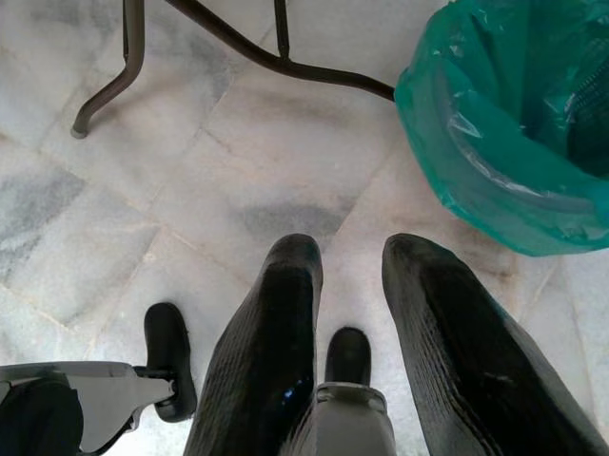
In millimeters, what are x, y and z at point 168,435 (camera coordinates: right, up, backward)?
(-226, -353, -646)

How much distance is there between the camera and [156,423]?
0.65 m

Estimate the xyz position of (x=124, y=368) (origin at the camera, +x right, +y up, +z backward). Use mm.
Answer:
(-222, -176, -475)

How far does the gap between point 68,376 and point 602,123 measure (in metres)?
0.68

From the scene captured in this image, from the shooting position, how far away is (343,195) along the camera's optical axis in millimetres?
674

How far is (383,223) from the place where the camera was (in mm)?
659

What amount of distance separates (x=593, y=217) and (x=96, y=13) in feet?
3.08

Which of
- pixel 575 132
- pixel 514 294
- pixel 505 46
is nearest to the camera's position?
pixel 505 46

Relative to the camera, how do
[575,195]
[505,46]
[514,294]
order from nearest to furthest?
[575,195] → [505,46] → [514,294]

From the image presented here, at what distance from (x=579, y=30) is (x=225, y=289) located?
603mm

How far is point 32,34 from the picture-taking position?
32.32 inches

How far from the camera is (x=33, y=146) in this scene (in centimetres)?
76.6

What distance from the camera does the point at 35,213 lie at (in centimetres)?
74.1

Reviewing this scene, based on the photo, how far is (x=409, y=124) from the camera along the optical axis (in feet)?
1.53

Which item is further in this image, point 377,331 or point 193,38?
point 193,38

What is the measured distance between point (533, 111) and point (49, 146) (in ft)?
2.80

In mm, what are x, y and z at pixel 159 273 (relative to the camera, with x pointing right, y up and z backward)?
(-258, -84, -689)

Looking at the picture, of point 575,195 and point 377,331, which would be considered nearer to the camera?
point 575,195

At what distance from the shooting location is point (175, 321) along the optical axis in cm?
65.7

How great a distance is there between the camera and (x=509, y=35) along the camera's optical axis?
0.41 meters

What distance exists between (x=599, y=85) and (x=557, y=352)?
403 millimetres

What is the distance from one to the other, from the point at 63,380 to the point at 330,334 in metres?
0.39
